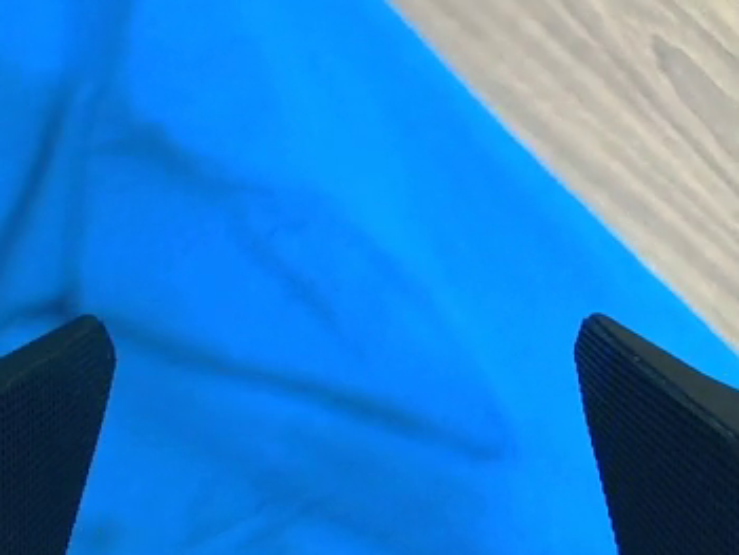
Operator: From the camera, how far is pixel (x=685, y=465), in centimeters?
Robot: ~10.1 cm.
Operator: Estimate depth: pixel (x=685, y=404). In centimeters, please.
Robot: ~10.1 cm.
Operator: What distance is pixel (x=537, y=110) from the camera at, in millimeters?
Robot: ~276 mm.
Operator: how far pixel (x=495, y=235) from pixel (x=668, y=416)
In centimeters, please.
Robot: ~17.2 cm.
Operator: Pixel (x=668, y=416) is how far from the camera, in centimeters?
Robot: ~10.6 cm.
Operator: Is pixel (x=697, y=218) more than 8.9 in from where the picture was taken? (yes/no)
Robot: Yes.
